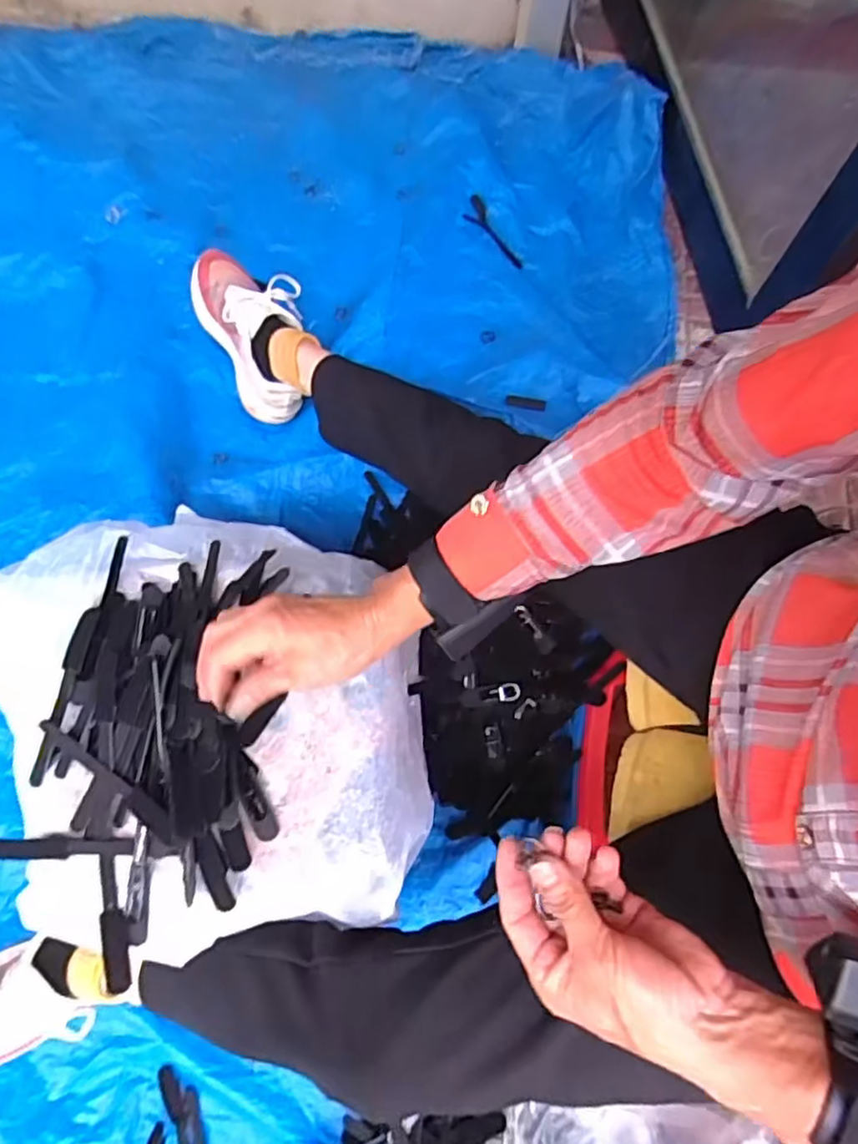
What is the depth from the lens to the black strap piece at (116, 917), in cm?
48.4
